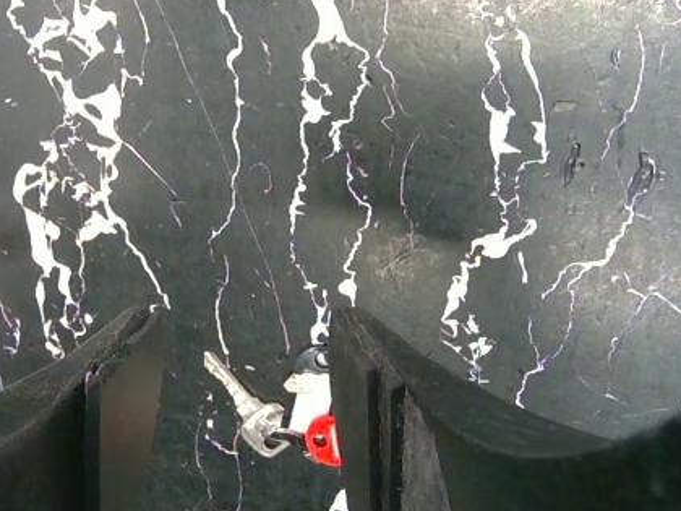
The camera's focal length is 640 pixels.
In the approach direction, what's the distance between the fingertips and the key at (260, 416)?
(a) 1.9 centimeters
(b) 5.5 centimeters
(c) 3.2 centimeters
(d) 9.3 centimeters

c

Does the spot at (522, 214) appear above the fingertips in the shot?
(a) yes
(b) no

a

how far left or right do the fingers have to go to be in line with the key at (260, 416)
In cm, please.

right: 0.9 centimeters

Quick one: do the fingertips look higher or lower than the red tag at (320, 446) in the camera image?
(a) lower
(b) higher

b

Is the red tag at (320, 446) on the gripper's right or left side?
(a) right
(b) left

a

